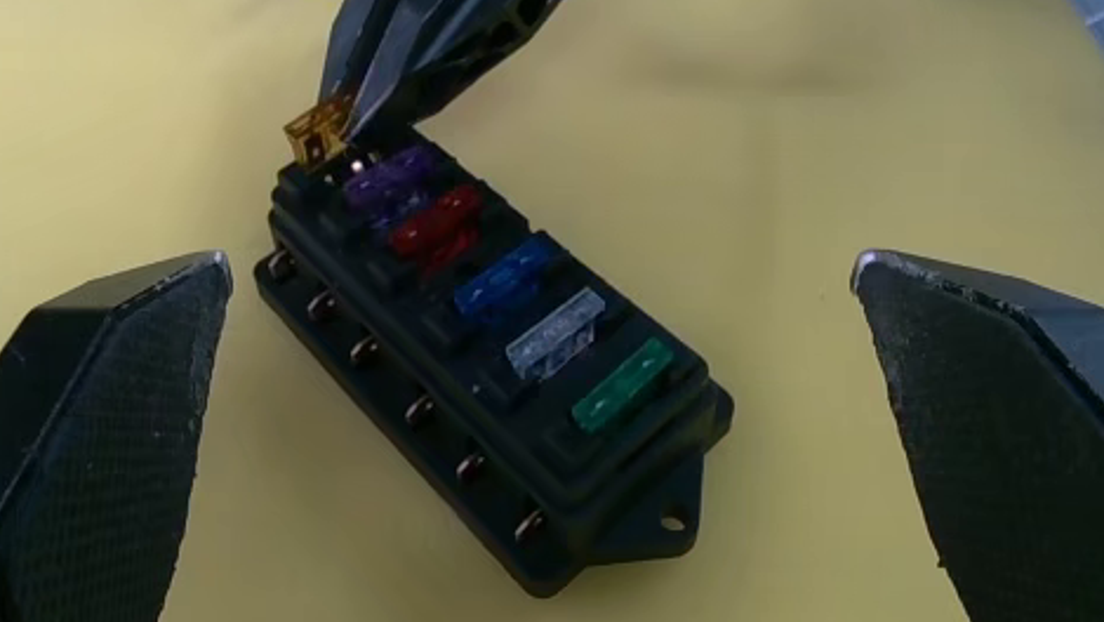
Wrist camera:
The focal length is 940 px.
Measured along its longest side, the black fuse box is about 4.0 inches.
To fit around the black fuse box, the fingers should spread 2.0 inches.
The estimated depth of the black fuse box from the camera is 6.1 inches.
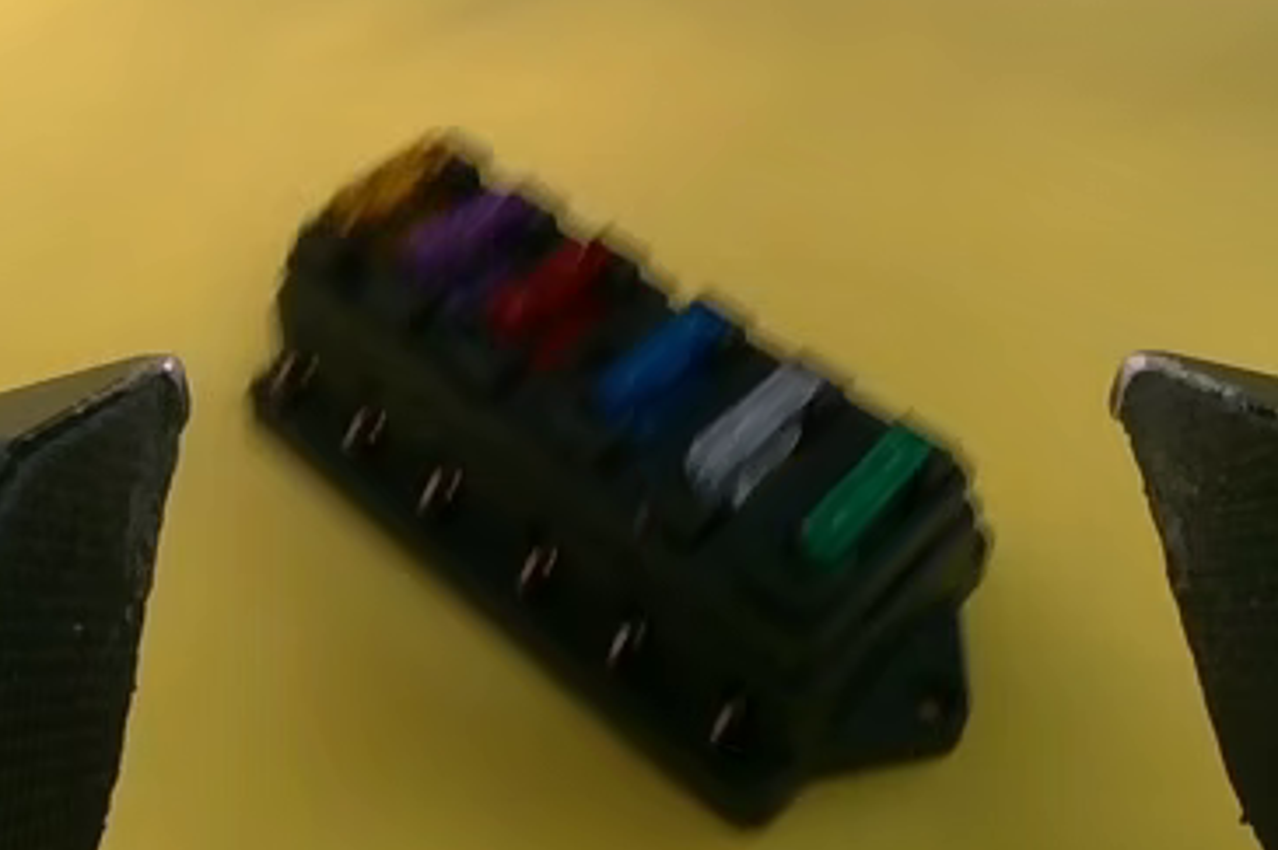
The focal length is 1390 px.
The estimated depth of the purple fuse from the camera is 7.8 inches.
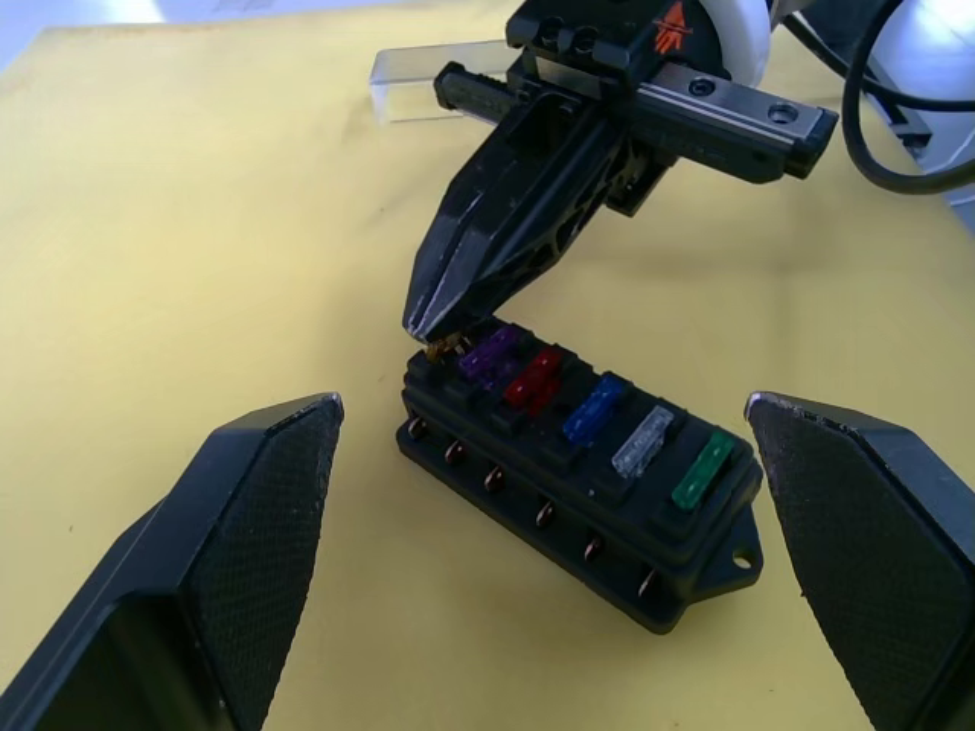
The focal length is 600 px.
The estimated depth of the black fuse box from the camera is 5.4 inches.
